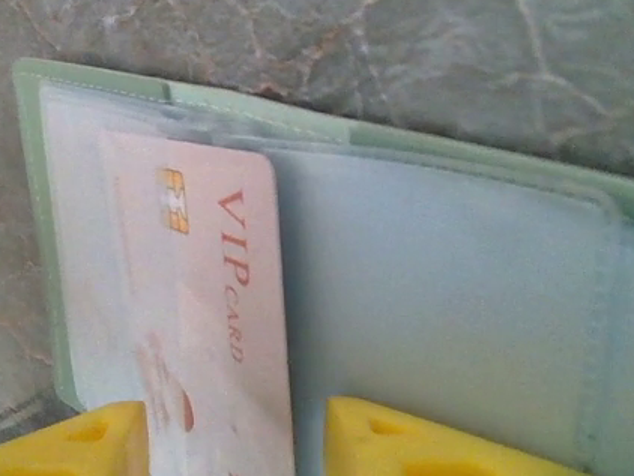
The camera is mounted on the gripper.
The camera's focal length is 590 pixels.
Prompt: Give the along-axis distance from the fingertip plane to the pink card @ <205, 299>.
[A] 1.2 centimetres
[B] 2.5 centimetres
Response: [B]

Prompt: How far is the holder @ <452, 284> from me, looking through this camera?
[A] 7.7 centimetres
[B] 3.5 centimetres
[C] 5.2 centimetres
Response: [A]

Prompt: The pink card @ <205, 299> relative to the end effector axis, up/down, as seen from the wrist camera? Use centimetres.
Response: 0.6 centimetres up

